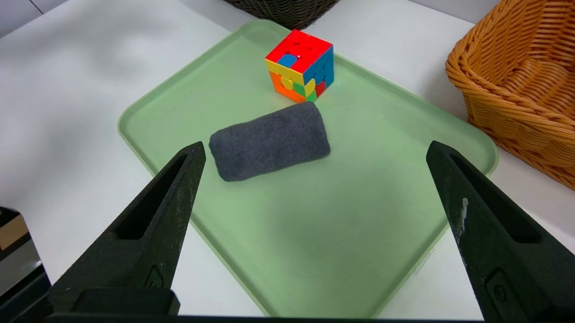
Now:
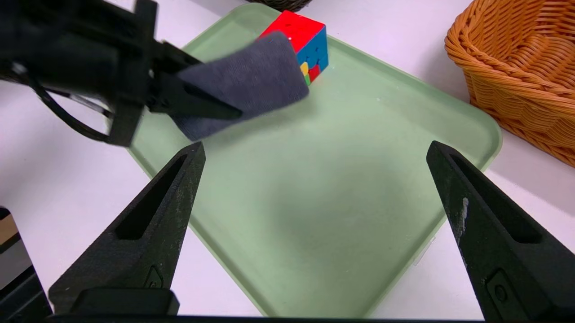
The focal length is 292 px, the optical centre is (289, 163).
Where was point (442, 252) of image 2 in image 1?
[441, 263]
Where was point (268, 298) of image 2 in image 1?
[274, 303]
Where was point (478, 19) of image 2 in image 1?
[476, 45]
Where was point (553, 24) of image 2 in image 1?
[545, 50]
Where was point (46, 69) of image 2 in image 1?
moved
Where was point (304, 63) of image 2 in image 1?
[312, 80]
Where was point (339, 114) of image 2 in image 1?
[344, 128]
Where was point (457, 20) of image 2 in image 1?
[457, 46]
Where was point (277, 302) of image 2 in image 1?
[282, 307]
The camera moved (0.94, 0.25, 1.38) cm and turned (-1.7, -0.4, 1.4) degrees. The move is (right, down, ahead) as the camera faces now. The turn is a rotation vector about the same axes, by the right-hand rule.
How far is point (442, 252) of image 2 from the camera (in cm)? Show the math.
Same point in image 1: (441, 263)
Lens distortion: small
Without the rotation = (441, 263) rotated by (1.7, 0.4, -1.4) degrees = (444, 250)
Parallax in x = 444 − 442 = 2 px, too small to triangulate
Depth ≈ 23.5 cm
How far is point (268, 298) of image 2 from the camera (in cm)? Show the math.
Same point in image 1: (274, 303)
Lens distortion: small
Without the rotation = (274, 303) rotated by (1.7, 0.4, -1.4) degrees = (280, 293)
Parallax in x = 280 − 268 = 12 px
Pixels from centre = 280 − 289 = -9 px
Depth = (focal length × move right − pixels from centre × move ahead) ÷ parallax = (292 × 0.94 − (-9) × 1.38) ÷ 12 = (274.48 − (-12.42)) ÷ 12 = 286.9 ÷ 12 = 23.9 cm
